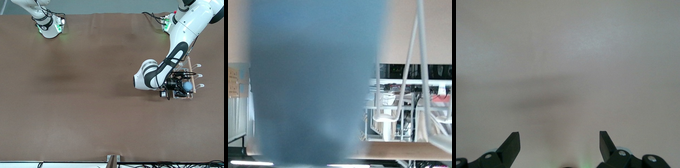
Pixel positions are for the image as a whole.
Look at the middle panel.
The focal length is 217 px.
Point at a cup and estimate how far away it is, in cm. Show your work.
Location: (312, 74)
Edges: (250, 67), (373, 67)
Apparent size = 373 − 250 = 123 px
True size ≈ 7.3 cm
Distance = focal length × true size / apparent size = 217 × 7.3 / 123 = 12.9 cm
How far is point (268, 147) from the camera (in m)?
0.127
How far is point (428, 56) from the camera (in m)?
0.660
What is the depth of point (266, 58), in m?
0.123
